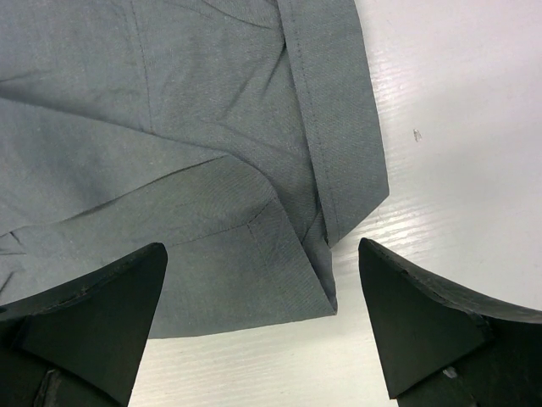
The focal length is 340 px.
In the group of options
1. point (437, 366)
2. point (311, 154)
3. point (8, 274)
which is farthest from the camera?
point (8, 274)

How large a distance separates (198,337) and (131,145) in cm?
13.5

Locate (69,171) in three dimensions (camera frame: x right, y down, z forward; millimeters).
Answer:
(-128, -22, 209)

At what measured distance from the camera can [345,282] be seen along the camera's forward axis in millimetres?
215

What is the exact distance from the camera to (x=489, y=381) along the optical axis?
6.2cm

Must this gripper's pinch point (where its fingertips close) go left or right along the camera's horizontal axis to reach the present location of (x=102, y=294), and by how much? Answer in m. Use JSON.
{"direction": "left", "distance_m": 0.043}

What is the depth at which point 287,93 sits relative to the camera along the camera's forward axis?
0.633ft

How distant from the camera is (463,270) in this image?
0.209m

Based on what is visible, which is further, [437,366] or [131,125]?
[131,125]

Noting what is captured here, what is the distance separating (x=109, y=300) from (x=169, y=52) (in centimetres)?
15.3

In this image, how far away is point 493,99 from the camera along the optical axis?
0.632ft

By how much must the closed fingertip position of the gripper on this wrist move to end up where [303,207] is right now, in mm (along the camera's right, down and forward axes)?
(24, -18, 51)

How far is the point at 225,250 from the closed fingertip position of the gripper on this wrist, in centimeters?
5.8

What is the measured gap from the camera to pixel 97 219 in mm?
213

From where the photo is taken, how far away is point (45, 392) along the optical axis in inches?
2.82

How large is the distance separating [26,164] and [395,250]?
240 mm

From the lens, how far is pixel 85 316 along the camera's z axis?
86 millimetres

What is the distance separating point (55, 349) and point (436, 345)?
0.288 feet

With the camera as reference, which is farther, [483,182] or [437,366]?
[483,182]

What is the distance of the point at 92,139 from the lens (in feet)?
0.671

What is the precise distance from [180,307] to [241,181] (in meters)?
0.090

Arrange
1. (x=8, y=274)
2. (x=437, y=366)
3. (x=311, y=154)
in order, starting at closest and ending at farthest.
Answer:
(x=437, y=366) < (x=311, y=154) < (x=8, y=274)

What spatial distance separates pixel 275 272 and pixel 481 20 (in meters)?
0.184

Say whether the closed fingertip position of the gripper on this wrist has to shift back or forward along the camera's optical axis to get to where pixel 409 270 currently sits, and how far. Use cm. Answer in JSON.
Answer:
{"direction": "back", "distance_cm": 4.5}

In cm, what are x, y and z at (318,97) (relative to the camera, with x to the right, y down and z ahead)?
(2.5, -6.1, 18.7)

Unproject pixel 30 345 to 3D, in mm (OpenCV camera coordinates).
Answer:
(-49, 28, 67)
